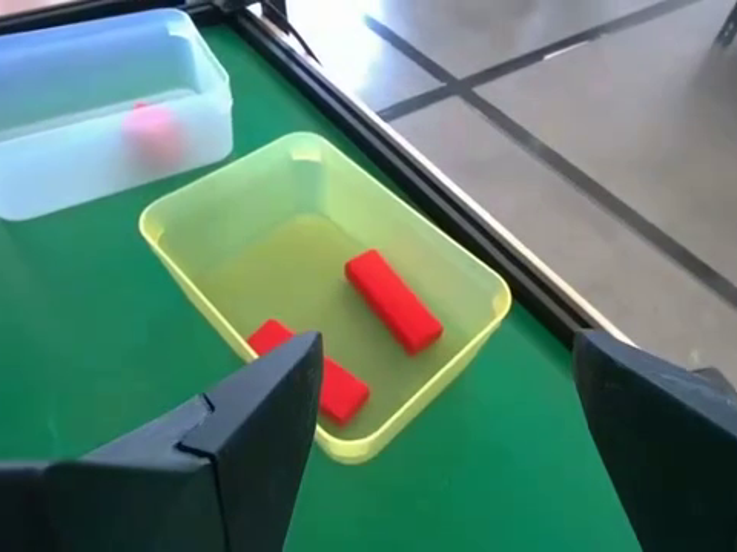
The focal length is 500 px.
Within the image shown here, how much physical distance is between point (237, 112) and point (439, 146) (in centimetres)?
137.3

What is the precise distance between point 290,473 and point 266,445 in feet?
0.047

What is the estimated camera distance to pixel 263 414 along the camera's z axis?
7.5cm

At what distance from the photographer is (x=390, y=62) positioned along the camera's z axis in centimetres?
205.2

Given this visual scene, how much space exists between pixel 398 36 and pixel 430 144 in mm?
745

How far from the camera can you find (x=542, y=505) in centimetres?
26.1

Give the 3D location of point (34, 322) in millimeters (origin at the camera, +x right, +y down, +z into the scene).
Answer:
(-203, 29, 322)

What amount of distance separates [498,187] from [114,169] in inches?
55.62

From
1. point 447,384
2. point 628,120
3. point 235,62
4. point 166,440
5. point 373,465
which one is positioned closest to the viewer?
point 166,440

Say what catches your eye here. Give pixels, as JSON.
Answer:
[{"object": "clear bin", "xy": [17, 177]}]

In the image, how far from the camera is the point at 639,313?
1341 millimetres

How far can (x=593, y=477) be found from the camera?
0.883 ft

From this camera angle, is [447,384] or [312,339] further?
[447,384]

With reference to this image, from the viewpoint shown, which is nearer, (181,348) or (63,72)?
(181,348)

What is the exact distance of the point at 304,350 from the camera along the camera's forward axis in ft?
0.313

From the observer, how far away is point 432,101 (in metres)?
1.893

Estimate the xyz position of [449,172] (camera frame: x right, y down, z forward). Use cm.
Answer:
(27.1, -34.7, 165.6)

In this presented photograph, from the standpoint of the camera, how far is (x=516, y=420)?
289mm
